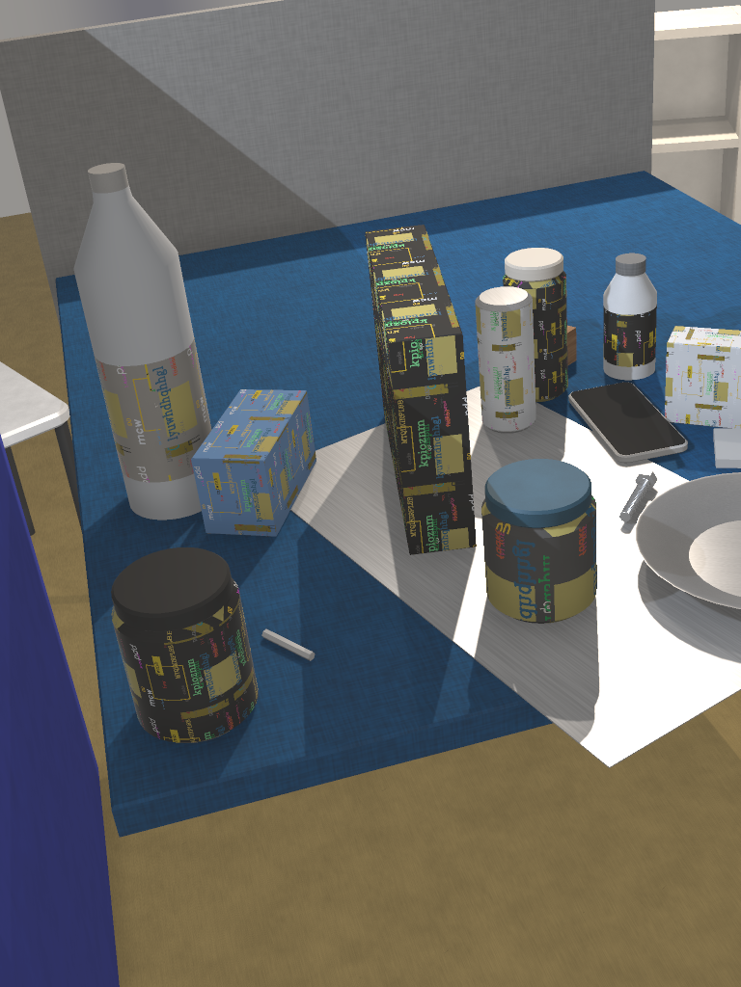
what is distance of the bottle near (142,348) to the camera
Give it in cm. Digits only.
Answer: 101.0
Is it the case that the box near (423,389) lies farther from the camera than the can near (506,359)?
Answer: No.
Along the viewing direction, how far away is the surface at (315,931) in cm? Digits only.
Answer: 179.9
